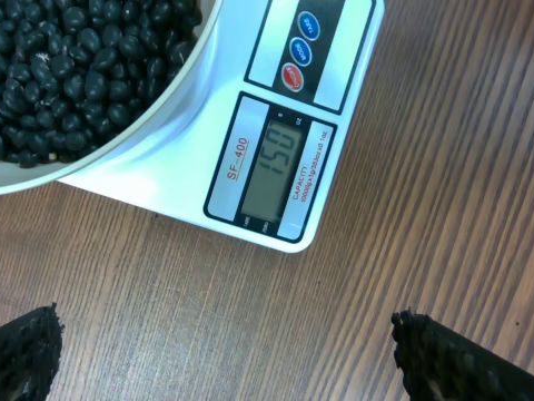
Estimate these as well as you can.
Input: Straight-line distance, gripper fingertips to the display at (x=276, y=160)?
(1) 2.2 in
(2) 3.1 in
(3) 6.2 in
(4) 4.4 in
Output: (4) 4.4 in
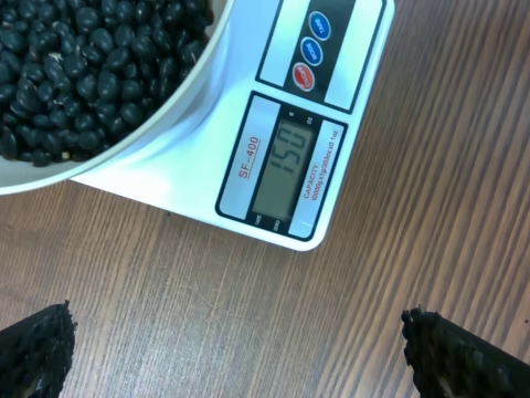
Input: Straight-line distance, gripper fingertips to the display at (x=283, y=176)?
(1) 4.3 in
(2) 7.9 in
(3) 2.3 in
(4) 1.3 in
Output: (1) 4.3 in
